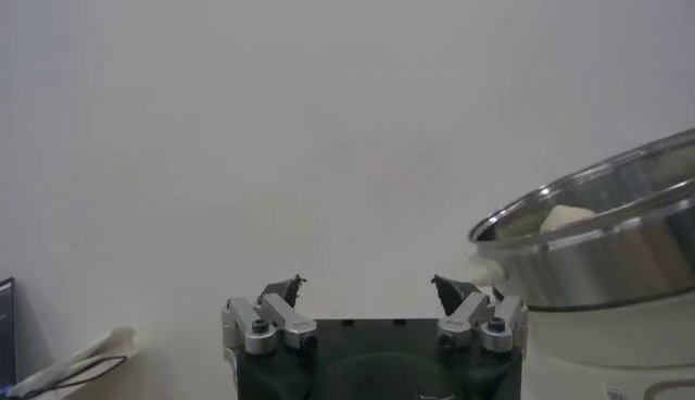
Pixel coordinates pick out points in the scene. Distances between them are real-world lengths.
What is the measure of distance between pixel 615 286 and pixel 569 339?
0.232 feet

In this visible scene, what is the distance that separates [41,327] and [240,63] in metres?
0.67

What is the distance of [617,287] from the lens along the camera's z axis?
0.906ft

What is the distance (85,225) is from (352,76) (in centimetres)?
60.6

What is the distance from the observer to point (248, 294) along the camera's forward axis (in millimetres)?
698

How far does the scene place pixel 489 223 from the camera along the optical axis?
477 mm

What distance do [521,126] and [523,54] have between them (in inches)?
5.29

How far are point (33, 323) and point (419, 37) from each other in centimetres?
95.9

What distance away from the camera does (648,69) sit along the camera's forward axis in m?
0.66

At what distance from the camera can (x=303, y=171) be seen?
2.261 feet

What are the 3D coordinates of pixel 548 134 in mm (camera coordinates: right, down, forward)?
(381, -128, 677)

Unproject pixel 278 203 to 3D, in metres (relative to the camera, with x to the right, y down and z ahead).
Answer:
(-0.137, 0.004, 0.692)

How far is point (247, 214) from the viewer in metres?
0.69

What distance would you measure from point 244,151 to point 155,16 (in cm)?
31.1

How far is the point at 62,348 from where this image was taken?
2.358 feet

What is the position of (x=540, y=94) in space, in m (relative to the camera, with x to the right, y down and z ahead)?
(0.362, -0.203, 0.673)

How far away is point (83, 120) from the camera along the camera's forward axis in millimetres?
702

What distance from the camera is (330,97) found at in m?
0.68
